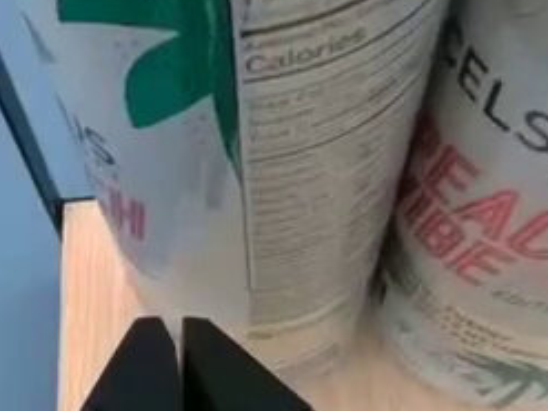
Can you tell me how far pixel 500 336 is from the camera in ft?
0.446

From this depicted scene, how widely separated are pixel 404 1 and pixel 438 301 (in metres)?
0.072

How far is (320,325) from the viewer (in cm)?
13.7

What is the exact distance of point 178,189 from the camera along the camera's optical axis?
0.305ft

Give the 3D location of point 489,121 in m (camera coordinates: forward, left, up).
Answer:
(0.097, -0.025, 0.010)

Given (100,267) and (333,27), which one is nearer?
(333,27)

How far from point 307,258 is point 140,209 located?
1.07 inches

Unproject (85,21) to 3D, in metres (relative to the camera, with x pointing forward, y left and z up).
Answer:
(0.072, 0.019, 0.019)

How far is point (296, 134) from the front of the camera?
86 millimetres

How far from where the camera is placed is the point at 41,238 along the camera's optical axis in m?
0.253

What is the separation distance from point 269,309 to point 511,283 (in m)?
0.037

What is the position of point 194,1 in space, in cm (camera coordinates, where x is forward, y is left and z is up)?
(6.7, 0.8, 1.9)

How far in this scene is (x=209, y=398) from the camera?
7.8 cm

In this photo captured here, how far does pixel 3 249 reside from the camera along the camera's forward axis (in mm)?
248

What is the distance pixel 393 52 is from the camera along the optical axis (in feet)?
0.271

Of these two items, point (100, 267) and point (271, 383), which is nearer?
point (271, 383)

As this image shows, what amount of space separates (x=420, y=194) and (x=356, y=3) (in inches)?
2.03

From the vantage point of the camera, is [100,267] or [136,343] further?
[100,267]

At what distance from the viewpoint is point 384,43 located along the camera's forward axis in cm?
8.0

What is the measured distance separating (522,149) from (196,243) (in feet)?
0.141
